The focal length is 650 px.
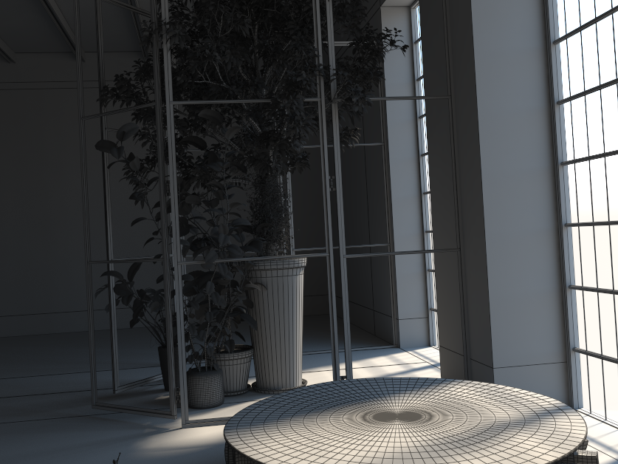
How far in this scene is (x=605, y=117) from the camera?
13.3 ft

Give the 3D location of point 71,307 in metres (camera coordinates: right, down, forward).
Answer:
(-3.65, 1.16, 9.96)

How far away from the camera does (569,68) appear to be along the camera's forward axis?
441cm

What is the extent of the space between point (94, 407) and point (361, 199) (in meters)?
4.59

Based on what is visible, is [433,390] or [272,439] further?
[433,390]

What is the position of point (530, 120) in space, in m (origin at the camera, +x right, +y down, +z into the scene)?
(1.53, -0.77, 4.58)

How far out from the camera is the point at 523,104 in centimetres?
457

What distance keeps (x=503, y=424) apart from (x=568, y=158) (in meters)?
2.19

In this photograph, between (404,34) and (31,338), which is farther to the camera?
(31,338)

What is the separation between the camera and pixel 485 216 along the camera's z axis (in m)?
4.51

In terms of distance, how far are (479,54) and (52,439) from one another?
3904 millimetres

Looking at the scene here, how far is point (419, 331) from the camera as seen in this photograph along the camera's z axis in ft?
23.8

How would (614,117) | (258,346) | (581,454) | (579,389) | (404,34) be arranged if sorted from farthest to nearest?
1. (404,34)
2. (258,346)
3. (579,389)
4. (614,117)
5. (581,454)

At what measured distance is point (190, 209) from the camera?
5501mm

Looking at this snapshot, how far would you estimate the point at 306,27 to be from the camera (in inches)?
204

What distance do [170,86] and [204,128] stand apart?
1.23m

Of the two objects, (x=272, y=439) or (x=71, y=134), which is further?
(x=71, y=134)

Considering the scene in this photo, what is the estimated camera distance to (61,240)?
995cm

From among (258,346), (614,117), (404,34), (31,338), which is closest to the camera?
(614,117)

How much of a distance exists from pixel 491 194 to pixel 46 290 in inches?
300

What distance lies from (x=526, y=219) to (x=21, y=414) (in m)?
4.06

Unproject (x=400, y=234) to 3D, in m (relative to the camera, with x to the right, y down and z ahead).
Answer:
(1.00, 0.03, 7.22)

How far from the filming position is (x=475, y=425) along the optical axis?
3.01 meters
